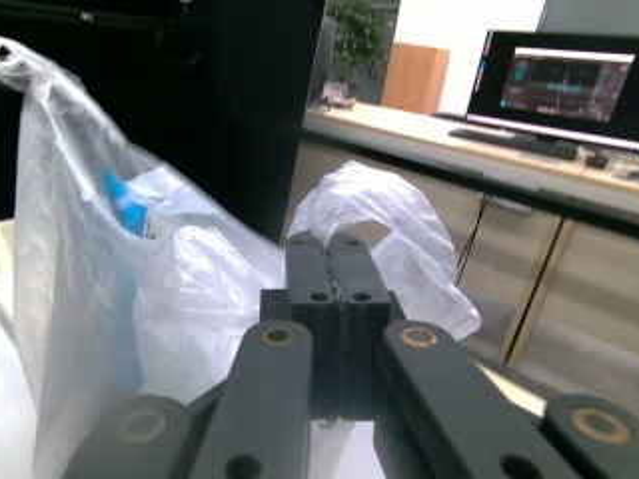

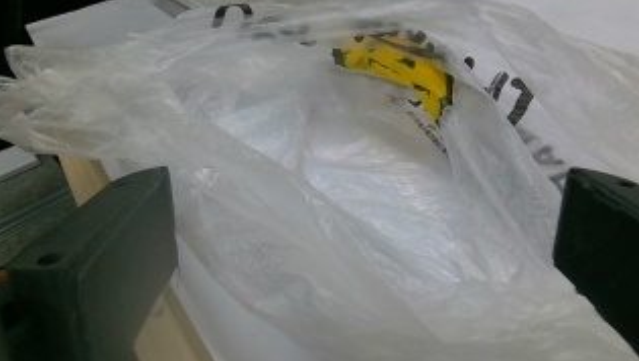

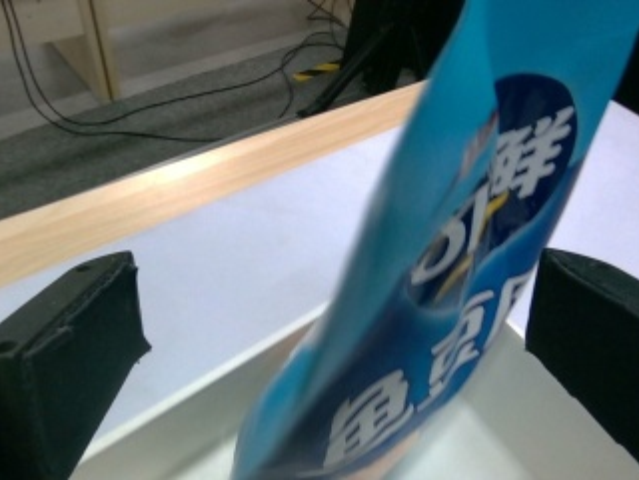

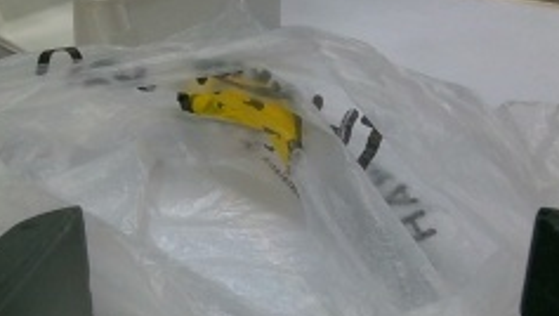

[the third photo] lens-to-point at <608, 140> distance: 53.1 cm.
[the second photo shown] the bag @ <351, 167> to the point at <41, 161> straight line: 155.9 cm.
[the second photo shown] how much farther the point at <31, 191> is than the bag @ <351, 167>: 112.9 cm.
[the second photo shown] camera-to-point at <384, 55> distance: 25.6 cm.
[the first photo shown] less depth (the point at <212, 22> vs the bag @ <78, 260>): The bag @ <78, 260>.
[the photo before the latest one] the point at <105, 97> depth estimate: 137.7 cm.
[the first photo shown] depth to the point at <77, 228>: 16.2 cm.
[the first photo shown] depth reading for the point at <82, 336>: 16.2 cm.
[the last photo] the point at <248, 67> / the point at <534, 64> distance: 23.5 cm.
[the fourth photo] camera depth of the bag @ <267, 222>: 24.8 cm.
